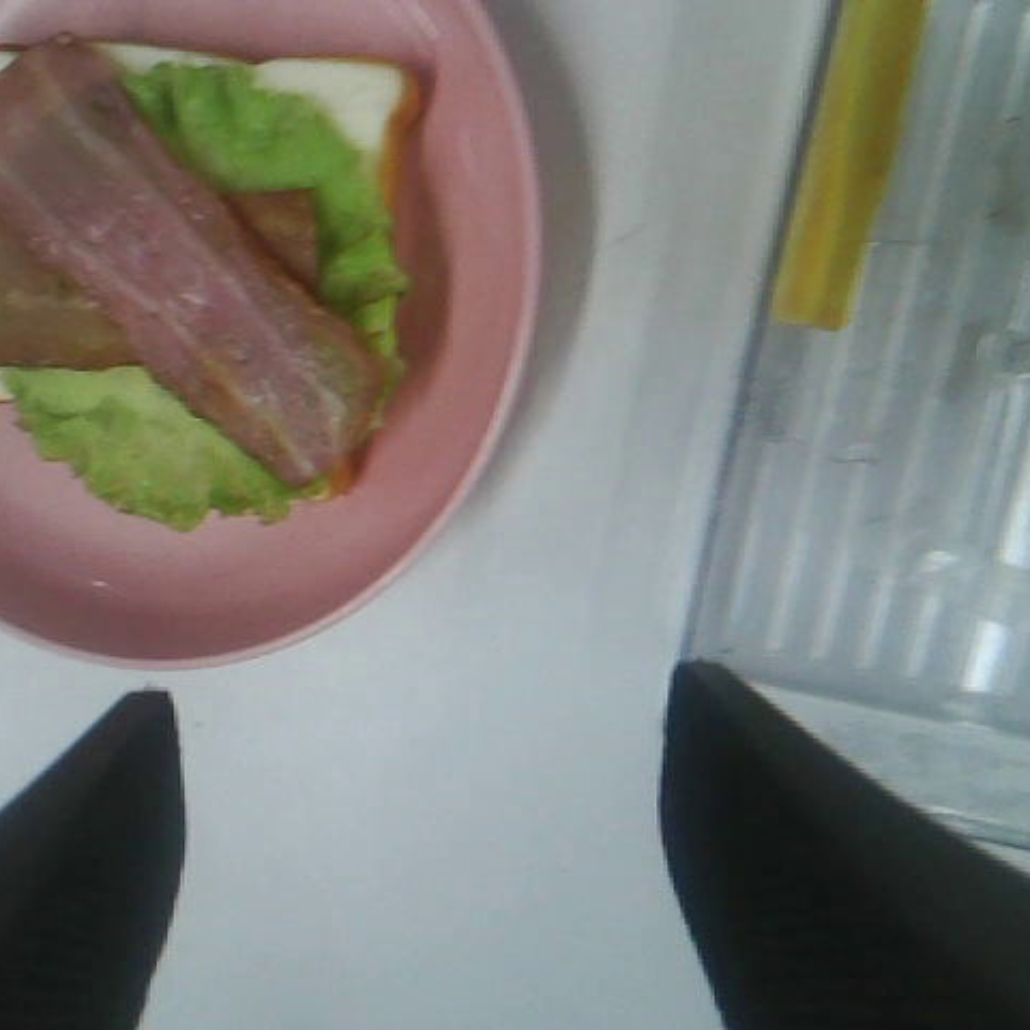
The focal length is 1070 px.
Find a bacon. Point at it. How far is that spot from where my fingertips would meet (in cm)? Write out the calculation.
Where the fingertips would meet: at (402, 754), depth ≈ 12.0 cm
Bacon: at (50, 149), depth ≈ 26.8 cm
Ahead = object depth - fingertip depth = 26.8 - 12.0 = 14.8 cm
Right of the fingertips ≈ -8.7 cm
Down from the fingertips ≈ -11.2 cm
Distance = √(ahead² + right² + down²) = √(14.8² + (-8.7)² + (-11.2)²) = 20.5 cm
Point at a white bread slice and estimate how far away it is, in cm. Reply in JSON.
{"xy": [370, 97], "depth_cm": 25.9}
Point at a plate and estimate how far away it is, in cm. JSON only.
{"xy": [97, 580], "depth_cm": 30.7}
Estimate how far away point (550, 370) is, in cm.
28.4
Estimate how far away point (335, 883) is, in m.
0.32
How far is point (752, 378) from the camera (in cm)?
27.3
